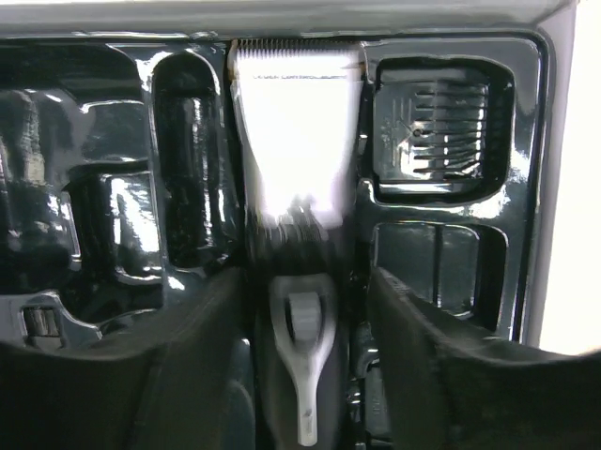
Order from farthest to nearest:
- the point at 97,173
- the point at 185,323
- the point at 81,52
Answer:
the point at 97,173, the point at 81,52, the point at 185,323

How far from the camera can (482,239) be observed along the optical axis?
0.150m

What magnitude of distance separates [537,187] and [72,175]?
20.3cm

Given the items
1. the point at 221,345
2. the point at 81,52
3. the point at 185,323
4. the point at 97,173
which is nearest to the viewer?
the point at 185,323

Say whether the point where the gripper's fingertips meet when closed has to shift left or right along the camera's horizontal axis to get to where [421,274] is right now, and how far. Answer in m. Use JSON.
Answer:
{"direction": "right", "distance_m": 0.049}

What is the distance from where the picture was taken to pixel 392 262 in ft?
0.511

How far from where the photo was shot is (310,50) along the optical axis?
0.129 meters

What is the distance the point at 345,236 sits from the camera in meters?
0.139

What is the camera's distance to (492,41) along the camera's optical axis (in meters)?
0.128

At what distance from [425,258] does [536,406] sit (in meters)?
0.110

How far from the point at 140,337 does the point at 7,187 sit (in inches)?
6.29

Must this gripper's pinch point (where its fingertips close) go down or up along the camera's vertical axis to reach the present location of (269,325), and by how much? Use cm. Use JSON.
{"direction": "down", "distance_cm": 1.9}

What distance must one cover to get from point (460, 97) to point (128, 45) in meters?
0.123

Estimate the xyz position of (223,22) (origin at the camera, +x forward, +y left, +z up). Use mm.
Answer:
(131, 30, 74)

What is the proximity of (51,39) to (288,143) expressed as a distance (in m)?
0.094

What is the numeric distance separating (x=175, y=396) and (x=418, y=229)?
110 millimetres

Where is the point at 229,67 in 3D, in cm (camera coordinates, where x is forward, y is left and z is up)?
(13.2, 2.8, 5.9)

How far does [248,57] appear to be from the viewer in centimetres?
13.0

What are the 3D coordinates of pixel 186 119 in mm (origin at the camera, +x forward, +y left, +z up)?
(143, 47, 43)

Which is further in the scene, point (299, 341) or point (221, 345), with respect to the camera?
point (299, 341)

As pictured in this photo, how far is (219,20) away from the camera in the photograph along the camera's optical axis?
131mm

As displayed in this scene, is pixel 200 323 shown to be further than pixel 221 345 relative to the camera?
No

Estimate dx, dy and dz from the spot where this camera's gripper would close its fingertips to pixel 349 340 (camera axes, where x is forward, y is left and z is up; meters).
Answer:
(0.009, -0.019, -0.029)

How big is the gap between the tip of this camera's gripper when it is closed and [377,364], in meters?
0.052

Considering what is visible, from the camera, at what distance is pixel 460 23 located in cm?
12.7

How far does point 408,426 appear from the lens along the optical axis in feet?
0.307
